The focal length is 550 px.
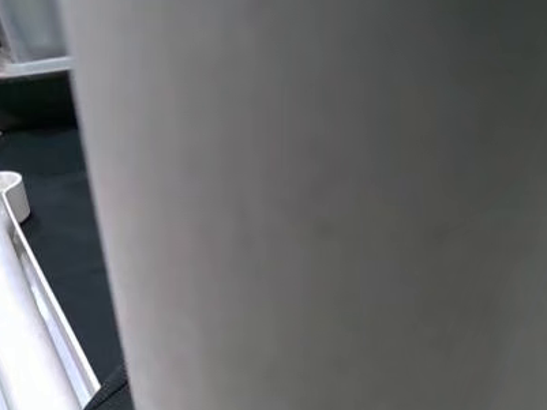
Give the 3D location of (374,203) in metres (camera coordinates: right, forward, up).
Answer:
(0.008, 0.043, 0.000)

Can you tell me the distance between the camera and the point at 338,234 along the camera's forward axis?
4.5cm

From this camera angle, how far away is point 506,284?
45 mm

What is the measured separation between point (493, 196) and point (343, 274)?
13mm

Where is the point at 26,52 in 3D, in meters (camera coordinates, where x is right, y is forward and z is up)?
(-0.273, 0.608, 0.168)

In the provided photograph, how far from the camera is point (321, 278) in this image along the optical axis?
46 millimetres

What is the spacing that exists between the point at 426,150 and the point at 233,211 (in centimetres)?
1.6

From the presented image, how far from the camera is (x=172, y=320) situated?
0.05 metres

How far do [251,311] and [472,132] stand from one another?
0.02m

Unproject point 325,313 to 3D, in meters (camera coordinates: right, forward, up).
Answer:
(0.004, 0.047, -0.009)

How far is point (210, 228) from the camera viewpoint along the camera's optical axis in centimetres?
4.8

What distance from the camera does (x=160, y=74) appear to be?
0.04 metres

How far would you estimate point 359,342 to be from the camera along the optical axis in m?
0.05

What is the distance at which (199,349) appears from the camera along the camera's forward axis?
0.05m

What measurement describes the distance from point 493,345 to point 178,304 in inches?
1.13

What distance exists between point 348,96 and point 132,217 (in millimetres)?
23

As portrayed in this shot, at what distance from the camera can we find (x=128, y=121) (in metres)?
0.05
